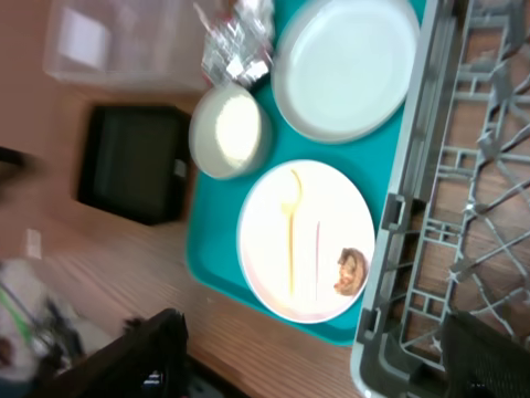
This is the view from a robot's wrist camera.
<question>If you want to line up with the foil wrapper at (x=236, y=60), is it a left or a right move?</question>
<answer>left</answer>
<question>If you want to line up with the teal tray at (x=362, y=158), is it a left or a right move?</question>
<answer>right</answer>
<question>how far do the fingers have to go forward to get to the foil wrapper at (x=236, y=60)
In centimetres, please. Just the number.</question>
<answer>41.5</answer>
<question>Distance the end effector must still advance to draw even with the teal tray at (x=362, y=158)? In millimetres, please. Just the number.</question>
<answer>316</answer>
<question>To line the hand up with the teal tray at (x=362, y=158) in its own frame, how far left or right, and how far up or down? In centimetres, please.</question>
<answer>right by 5.3, then down by 5.8</answer>
